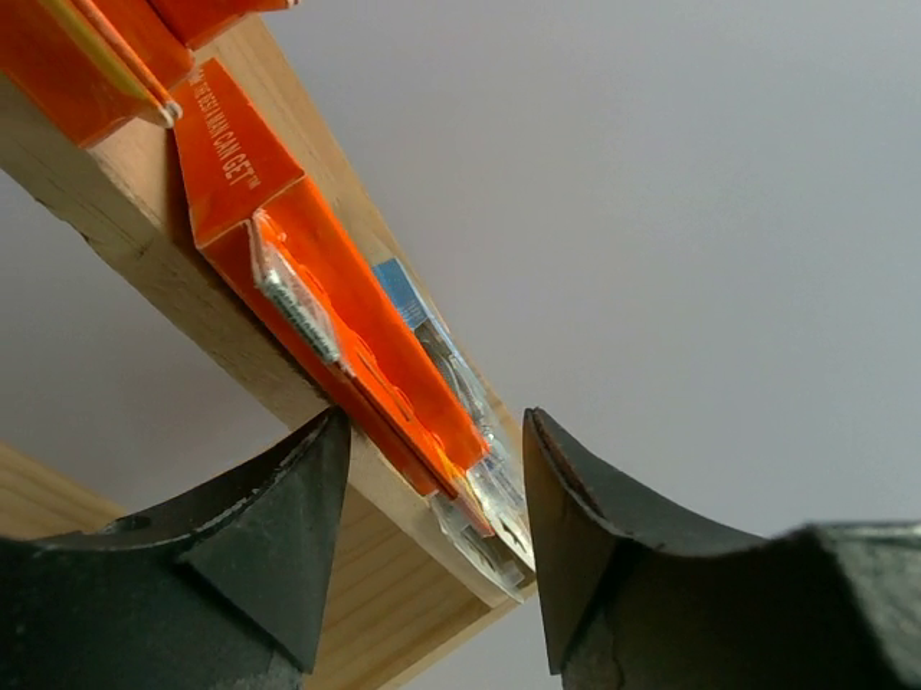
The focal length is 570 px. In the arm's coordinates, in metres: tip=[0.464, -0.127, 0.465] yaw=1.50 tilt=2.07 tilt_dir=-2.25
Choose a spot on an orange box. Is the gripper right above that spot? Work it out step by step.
Orange box: pixel (266, 229)
Spot straight below the gripper: (408, 436)
Offset right in the image ≈ -0.050 m
Offset up in the image ≈ -0.038 m (as if seen from straight overhead; perspective puts the point's pixel above the landing spot)
Image right, in the arm's axes = (cos(yaw), sin(yaw)) = (cos(1.50), sin(1.50)) = (0.071, 0.997)
Image up, in the arm's axes = (-sin(yaw), cos(yaw)) = (-0.997, 0.071)
Move = offset right × image right + offset up × image up = -0.050 × (0.071, 0.997) + (-0.038) × (-0.997, 0.071) = (0.034, -0.053) m
Target = tip + move = (0.464, -0.127) + (0.034, -0.053) = (0.498, -0.180) m
Distance to move = √(0.034² + (-0.053)²) = 0.063 m
Lined up (within 0.02 m)? 0.063 ≥ 0.02, so no
